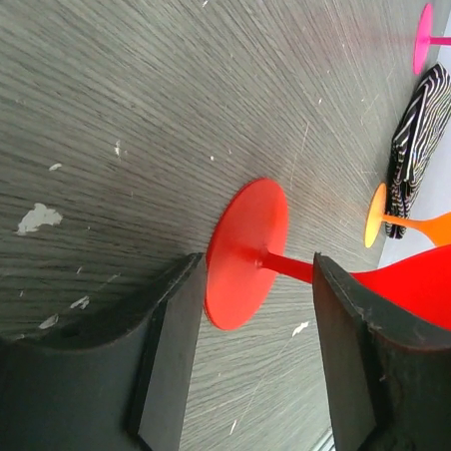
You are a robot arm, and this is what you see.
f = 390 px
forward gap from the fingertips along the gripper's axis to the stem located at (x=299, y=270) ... 18 millimetres
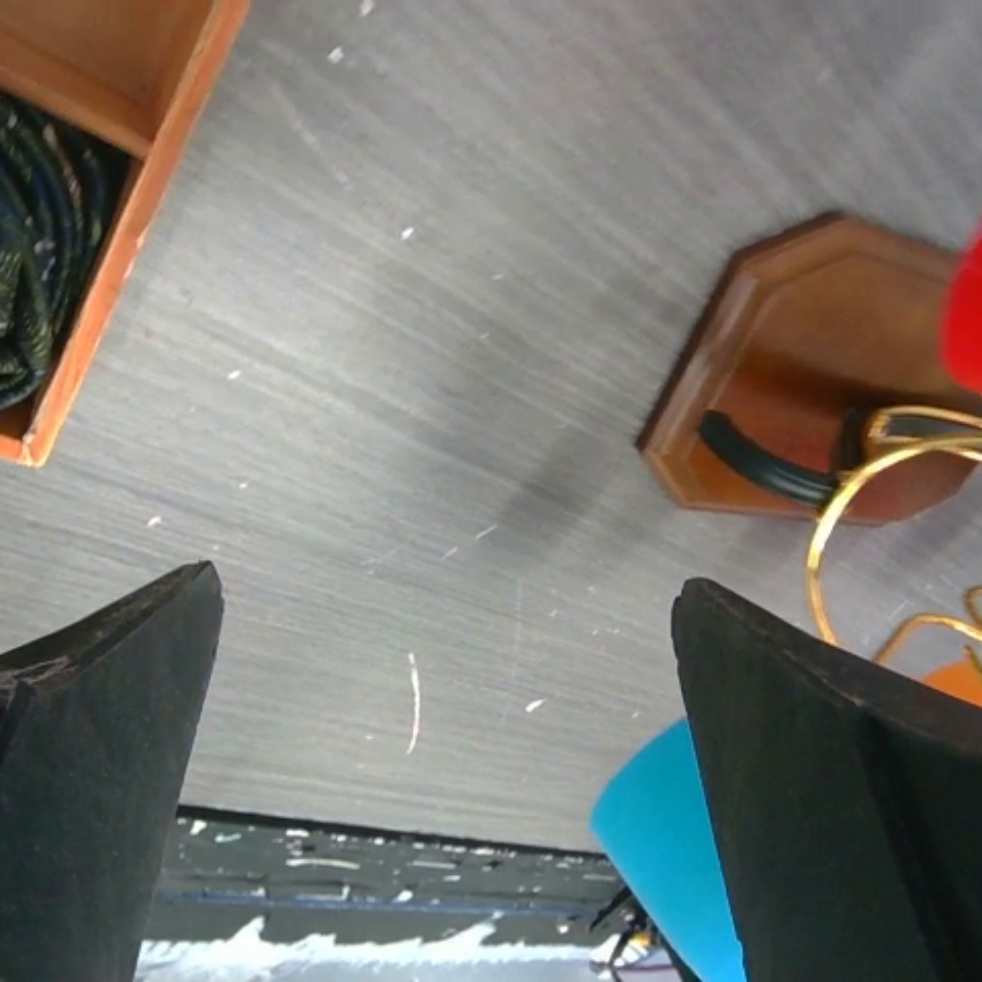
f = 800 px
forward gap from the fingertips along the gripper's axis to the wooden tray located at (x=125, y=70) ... 129 millimetres
